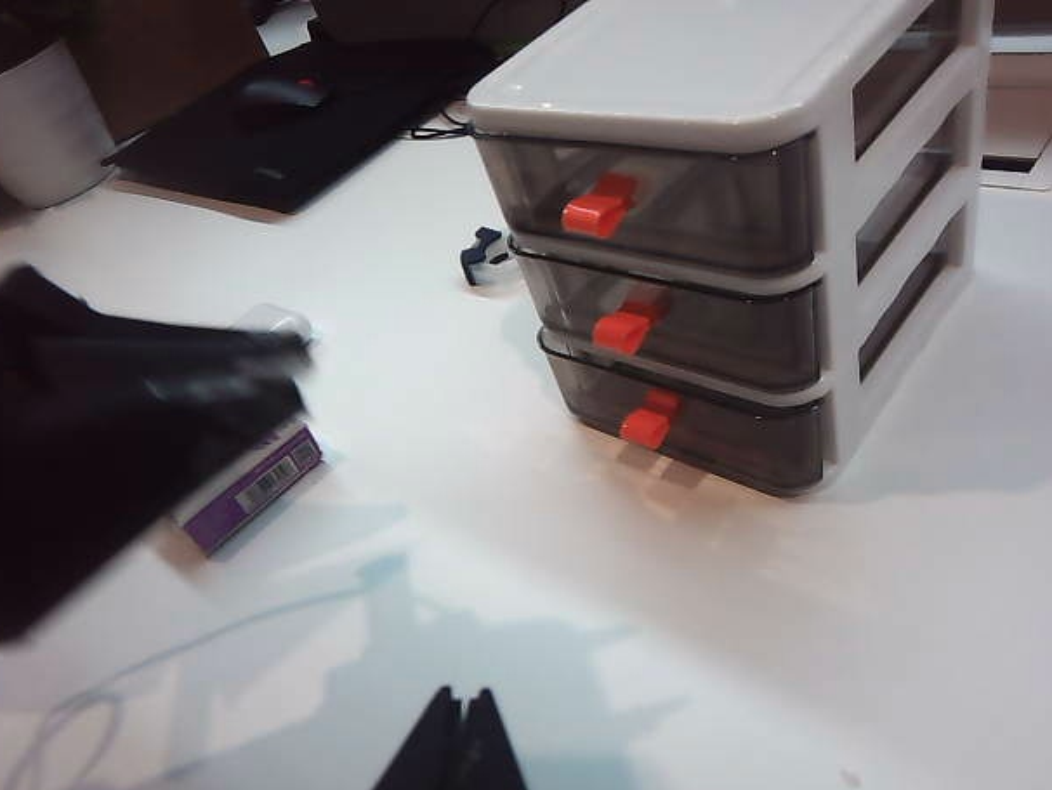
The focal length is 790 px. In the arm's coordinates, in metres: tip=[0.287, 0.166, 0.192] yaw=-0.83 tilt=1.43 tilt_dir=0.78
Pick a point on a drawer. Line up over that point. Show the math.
Drawer: at (764, 447)
Spot straight below the gripper: below the image
Error right in the image ≈ 0.060 m
Error up in the image ≈ 0.177 m
Image right, in the arm's axes = (cos(yaw), sin(yaw)) = (cos(-0.83), sin(-0.83)) = (0.675, -0.738)
Image up, in the arm's axes = (-sin(yaw), cos(yaw)) = (0.738, 0.675)
Move = error right · image right + error up · image up = 0.060 · (0.675, -0.738) + 0.177 · (0.738, 0.675) = (0.171, 0.075) m
Goal = tip + move = (0.287, 0.166) + (0.171, 0.075) = (0.458, 0.241) m
Distance to move = √(0.171² + 0.075²) = 0.187 m
Lined up before moving (within 0.02 m)? 0.187 ≥ 0.02, so no
